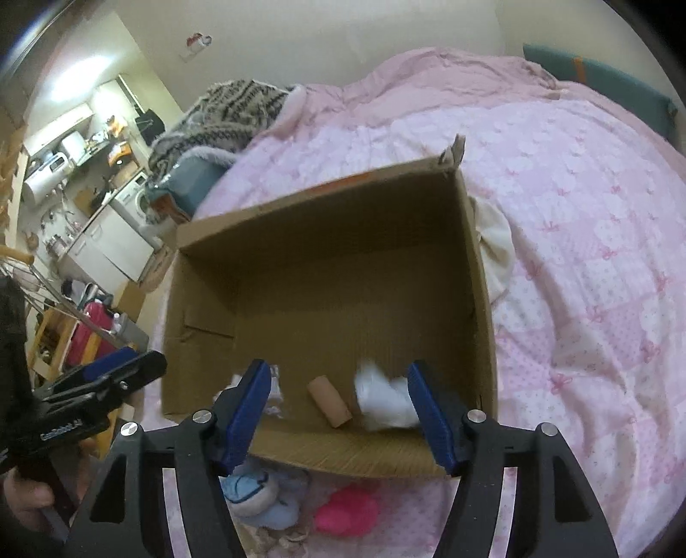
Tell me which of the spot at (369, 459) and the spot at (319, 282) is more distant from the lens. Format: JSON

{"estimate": "spot at (319, 282)"}

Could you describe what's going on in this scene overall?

A gripper with dark, blue-padded fingers is held over a bed covered in pink patterned fabric, where a large container lies open with a few small items inside. A soft toy and a bright pink item lie in front of it. A cluttered room with white appliances is visible in the background on the left.

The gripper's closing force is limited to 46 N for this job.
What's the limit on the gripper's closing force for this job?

The closing force is limited to 46 N.

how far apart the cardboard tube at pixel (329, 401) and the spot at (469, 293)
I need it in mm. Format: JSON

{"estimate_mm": 159}

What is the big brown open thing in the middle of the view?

A cardboard box

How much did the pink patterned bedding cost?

I can't tell what the bedding cost from a photo.

